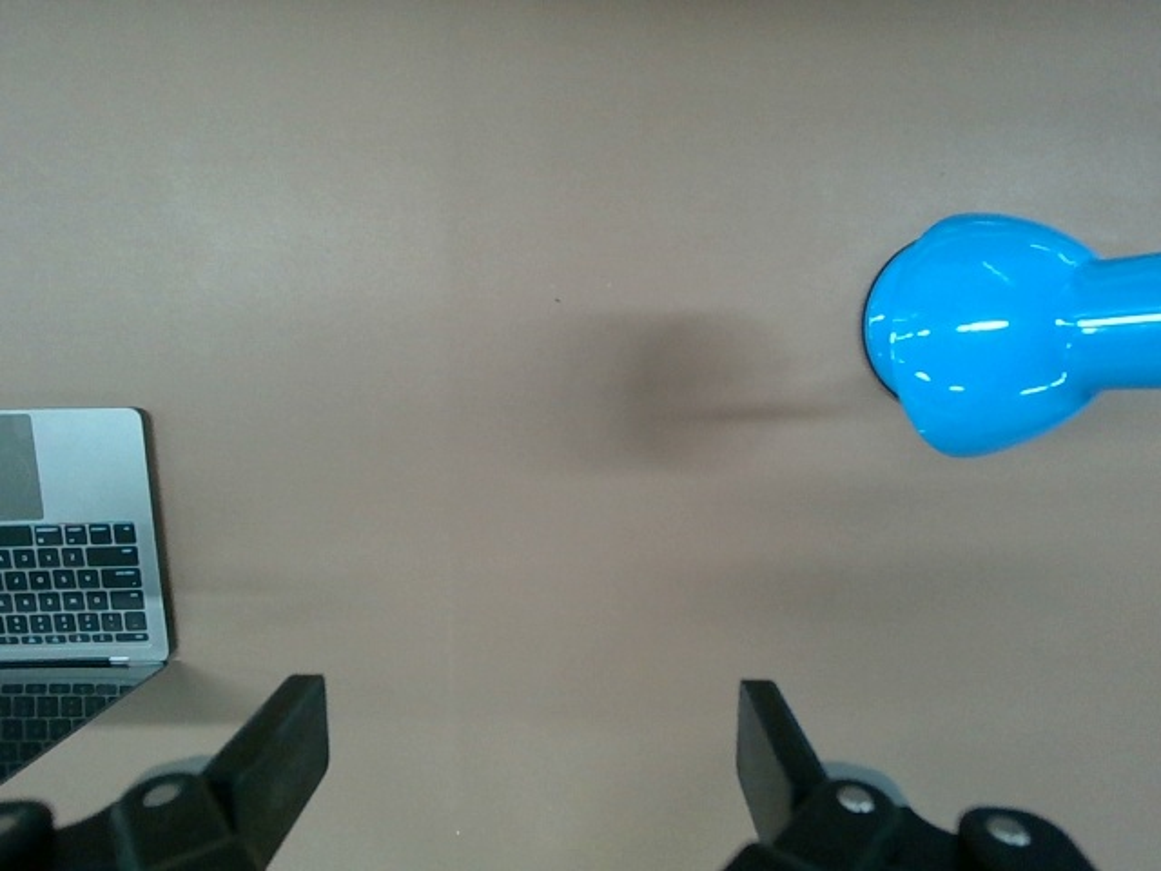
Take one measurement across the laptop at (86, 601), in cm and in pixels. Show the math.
Actual size ≈ 23.2 cm
Endpoints: (86, 409), (86, 721)
Apparent size = 721 - 409 = 312 px
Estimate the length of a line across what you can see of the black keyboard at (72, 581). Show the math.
Actual size ≈ 9.9 cm
Endpoints: (72, 525), (74, 643)
Apparent size = √((74 - 72)² + (643 - 525)²) = 118 px
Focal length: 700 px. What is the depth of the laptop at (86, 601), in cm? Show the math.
Depth = focal length × actual size / apparent size = 700 × 23.2 / 312 = 52.1 cm
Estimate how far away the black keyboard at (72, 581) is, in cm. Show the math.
Depth = focal length × actual size / apparent size = 700 × 9.9 / 118 = 58.7 cm
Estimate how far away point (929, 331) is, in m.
0.322
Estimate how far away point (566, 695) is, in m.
0.594
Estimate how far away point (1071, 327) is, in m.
0.285
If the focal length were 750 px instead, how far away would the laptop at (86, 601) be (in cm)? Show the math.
Depth = focal length × actual size / apparent size = 750 × 23.2 / 312 = 55.8 cm
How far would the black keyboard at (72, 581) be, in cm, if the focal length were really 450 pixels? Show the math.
Depth = focal length × actual size / apparent size = 450 × 9.9 / 118 = 37.8 cm
